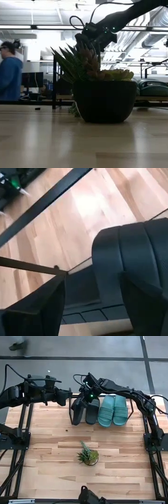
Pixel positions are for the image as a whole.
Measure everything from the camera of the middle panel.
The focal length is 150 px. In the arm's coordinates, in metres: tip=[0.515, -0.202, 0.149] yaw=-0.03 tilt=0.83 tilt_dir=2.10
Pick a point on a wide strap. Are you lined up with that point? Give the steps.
Wide strap: at (115, 284)
Going straight down, the gripper lands at: (98, 278)
Gap right in the image ≈ 0.011 m
Gap up in the image ≈ -0.005 m
Image right, in the arm's axes = (cos(yaw), sin(yaw)) = (cos(-0.03), sin(-0.03)) = (1.000, -0.030)
Image up, in the arm's axes = (-sin(yaw), cos(yaw)) = (0.030, 1.000)
Move = gap right × image right + gap up × image up = 0.011 × (1.000, -0.030) + (-0.005) × (0.030, 1.000) = (0.011, -0.005) m
Goal = tip + move = (0.515, -0.202) + (0.011, -0.005) = (0.526, -0.207) m
Distance to move = √(0.011² + (-0.005)²) = 0.012 m
Lined up (within 0.02 m)? 0.012 < 0.02, so yes
